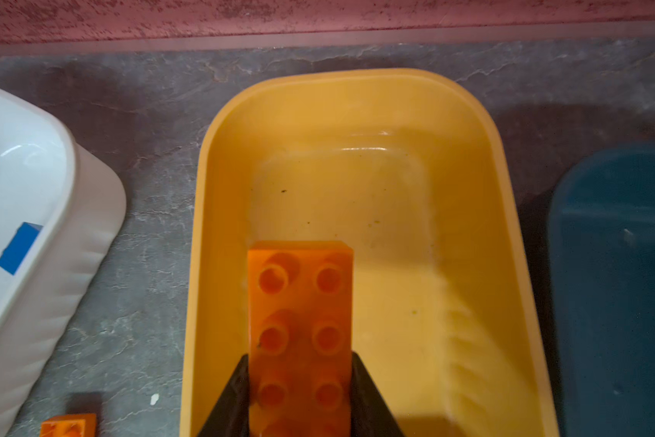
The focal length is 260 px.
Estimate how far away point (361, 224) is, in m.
0.19
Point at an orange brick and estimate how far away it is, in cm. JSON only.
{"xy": [299, 274], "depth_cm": 7.1}
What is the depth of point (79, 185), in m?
0.16
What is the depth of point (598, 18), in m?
0.24
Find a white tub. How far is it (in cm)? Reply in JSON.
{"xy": [13, 173], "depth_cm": 22.9}
